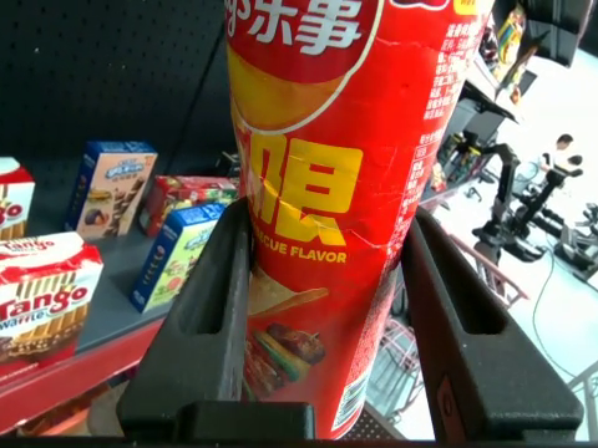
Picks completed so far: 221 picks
Prompt: Camera distance of pixel (309, 202)?
Response: 0.092 m

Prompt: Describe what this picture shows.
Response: A black gripper holds a red canister of barbecue-flavor snacks in front of a shelf of packaged snacks, with robotic equipment in the bright room behind.

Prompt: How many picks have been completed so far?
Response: 221 picks

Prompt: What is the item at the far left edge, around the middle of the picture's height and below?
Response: It is a red and white package of Tango Waffle snacks.

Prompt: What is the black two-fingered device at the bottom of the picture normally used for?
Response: It is used for grasping and holding objects.

Prompt: Give me the range from the camera to the red tube located at (324, 249).
Response: 0.098 m

Prompt: Pixel (247, 50) is how far from the camera?
Response: 0.081 m

